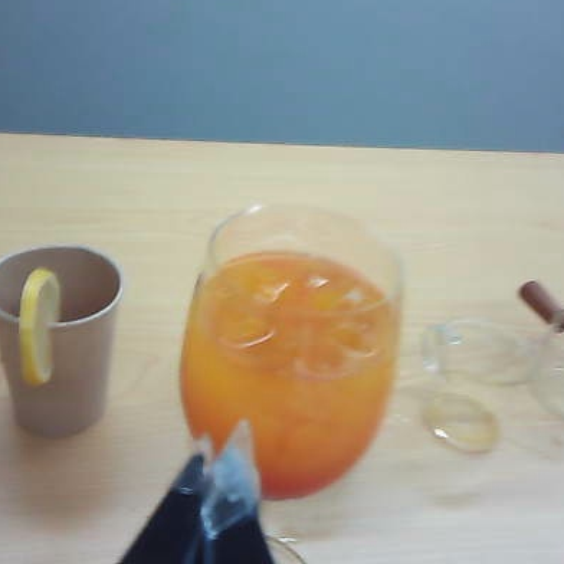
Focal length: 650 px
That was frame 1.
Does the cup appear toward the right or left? left
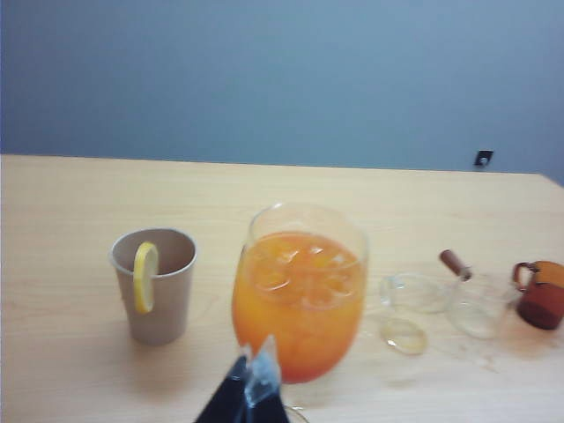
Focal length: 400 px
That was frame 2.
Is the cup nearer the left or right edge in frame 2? left
